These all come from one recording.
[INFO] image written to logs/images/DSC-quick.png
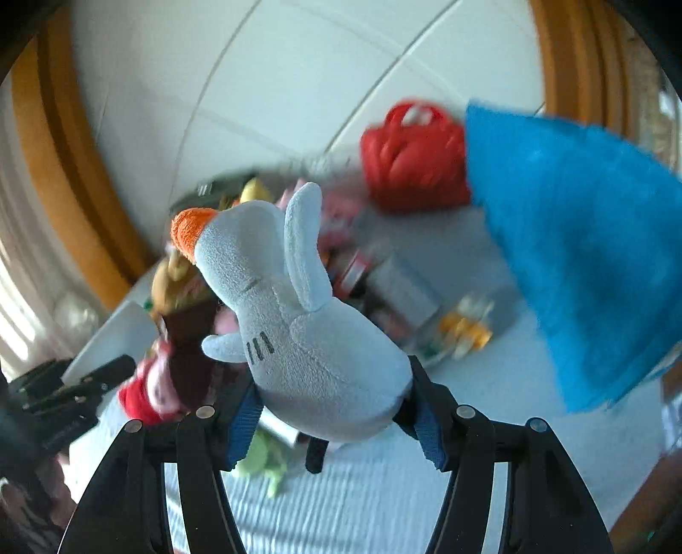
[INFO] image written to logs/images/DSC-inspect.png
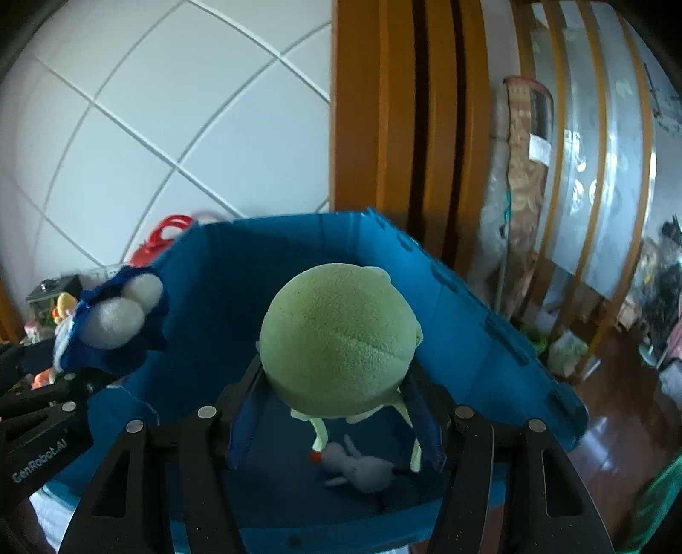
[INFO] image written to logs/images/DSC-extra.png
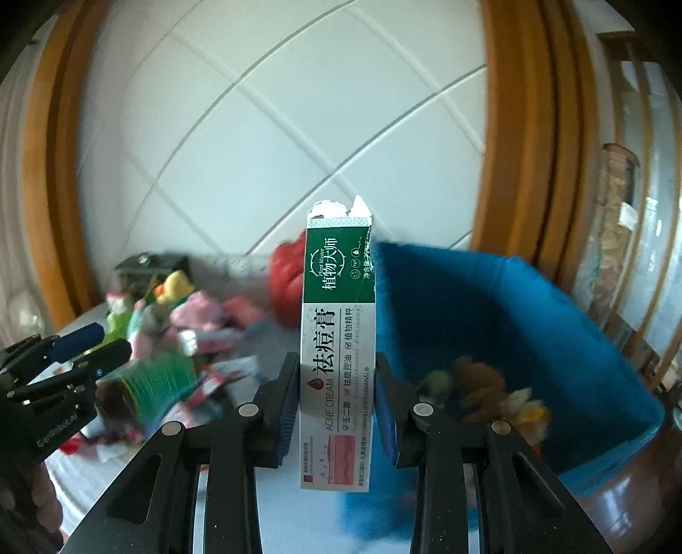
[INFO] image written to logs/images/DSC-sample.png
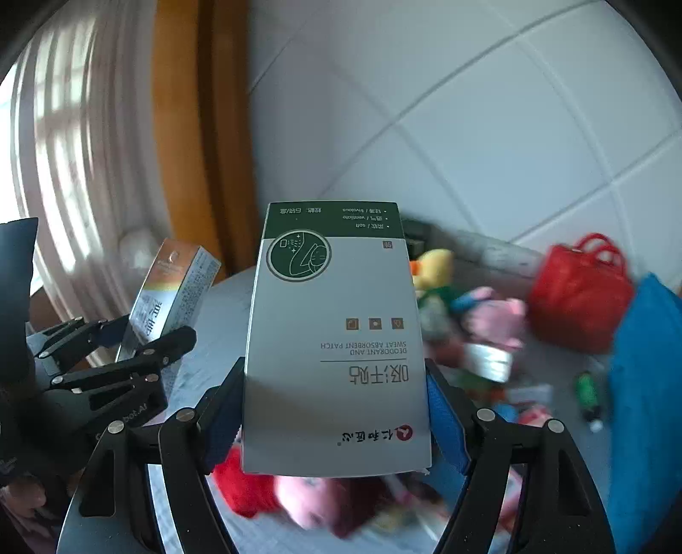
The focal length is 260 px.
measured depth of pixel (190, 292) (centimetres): 15.5
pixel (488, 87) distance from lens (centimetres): 38.6
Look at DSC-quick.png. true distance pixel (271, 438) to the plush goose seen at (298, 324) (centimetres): 27.9
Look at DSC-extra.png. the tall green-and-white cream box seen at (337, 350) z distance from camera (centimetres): 10.7
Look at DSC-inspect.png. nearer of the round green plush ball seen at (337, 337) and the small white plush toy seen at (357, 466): round green plush ball
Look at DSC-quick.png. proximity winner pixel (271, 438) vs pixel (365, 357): pixel (365, 357)
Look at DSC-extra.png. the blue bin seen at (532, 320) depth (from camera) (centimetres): 45.3
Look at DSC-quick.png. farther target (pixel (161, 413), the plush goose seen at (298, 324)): pixel (161, 413)
